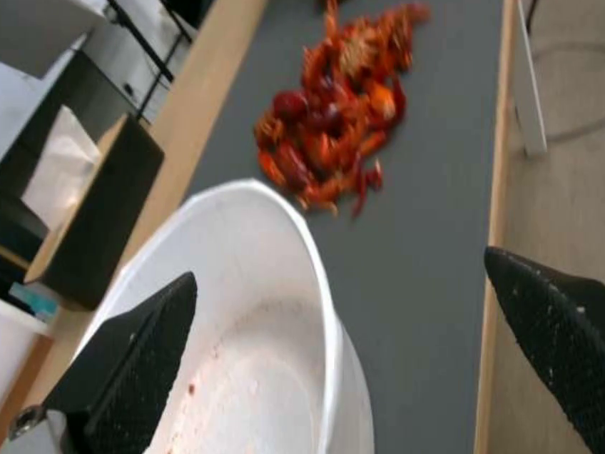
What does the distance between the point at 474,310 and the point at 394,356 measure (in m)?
0.06

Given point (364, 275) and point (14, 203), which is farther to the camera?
point (14, 203)

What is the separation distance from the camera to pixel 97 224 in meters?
0.52

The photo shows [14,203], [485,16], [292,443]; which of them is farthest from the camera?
[14,203]

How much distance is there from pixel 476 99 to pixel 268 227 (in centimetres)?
19.2

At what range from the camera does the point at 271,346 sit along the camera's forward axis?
0.29 meters

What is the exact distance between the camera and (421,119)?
0.32m

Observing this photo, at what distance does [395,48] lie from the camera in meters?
0.36

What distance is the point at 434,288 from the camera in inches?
9.39

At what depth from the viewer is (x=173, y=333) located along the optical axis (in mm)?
109

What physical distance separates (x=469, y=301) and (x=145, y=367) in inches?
7.76

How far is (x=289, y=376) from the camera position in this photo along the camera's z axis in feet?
0.90

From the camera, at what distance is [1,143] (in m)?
1.98

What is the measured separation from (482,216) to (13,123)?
8.365 feet

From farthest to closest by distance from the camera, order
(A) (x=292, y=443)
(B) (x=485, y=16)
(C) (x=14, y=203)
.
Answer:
1. (C) (x=14, y=203)
2. (B) (x=485, y=16)
3. (A) (x=292, y=443)

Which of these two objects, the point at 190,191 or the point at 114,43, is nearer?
the point at 190,191

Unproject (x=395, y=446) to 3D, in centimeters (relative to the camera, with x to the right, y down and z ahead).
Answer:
(5.7, 10.1, 20.9)

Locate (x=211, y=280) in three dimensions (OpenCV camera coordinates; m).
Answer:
(-0.078, 0.035, 0.299)

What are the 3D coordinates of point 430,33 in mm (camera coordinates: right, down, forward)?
(132, -148, 355)

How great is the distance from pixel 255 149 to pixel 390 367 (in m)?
0.28

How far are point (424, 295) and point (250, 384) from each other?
15.3cm

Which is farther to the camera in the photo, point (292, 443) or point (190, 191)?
point (190, 191)

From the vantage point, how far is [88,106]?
2.43 metres
